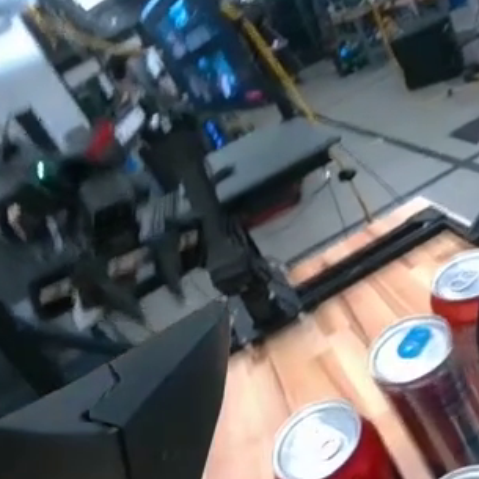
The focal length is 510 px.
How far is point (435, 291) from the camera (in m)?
0.344
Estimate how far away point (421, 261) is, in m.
0.892
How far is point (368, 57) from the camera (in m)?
5.508
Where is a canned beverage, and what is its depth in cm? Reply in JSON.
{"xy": [335, 468], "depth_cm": 25.4}
